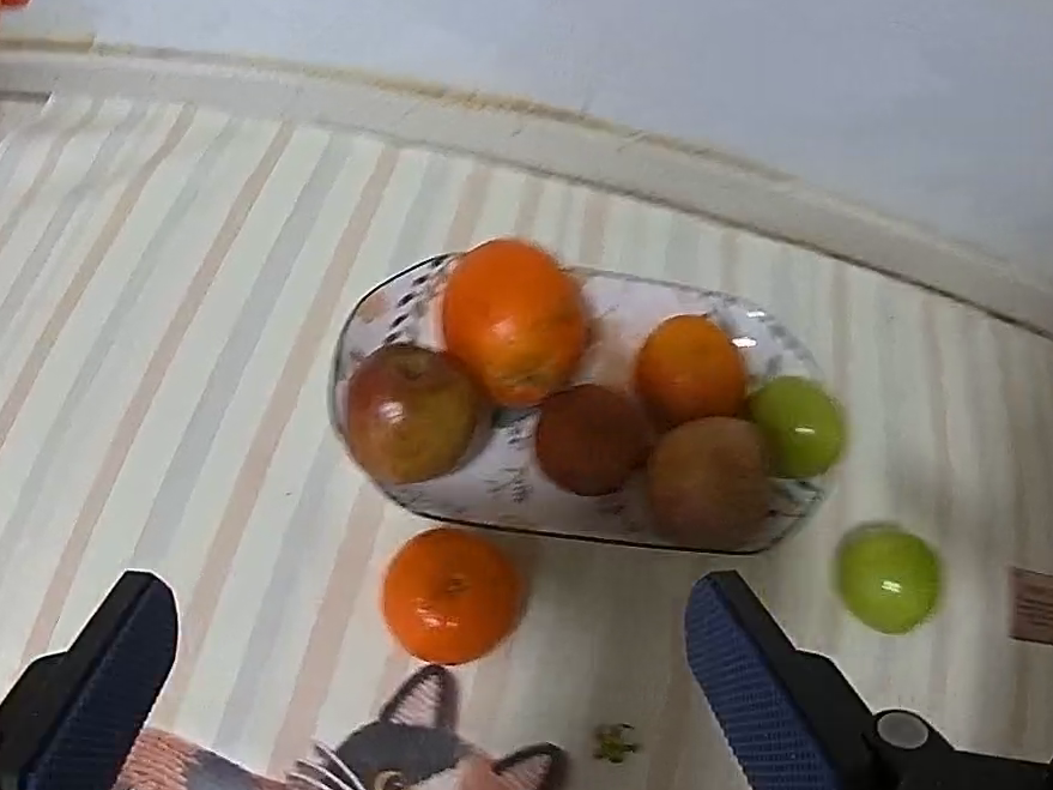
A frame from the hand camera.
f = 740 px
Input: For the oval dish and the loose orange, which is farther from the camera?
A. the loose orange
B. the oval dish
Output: B. the oval dish
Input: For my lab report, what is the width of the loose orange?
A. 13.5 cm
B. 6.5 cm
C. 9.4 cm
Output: B. 6.5 cm
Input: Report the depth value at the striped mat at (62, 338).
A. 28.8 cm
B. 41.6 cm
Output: B. 41.6 cm
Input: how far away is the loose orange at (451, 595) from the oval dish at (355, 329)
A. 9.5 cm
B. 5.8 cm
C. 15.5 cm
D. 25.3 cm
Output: C. 15.5 cm
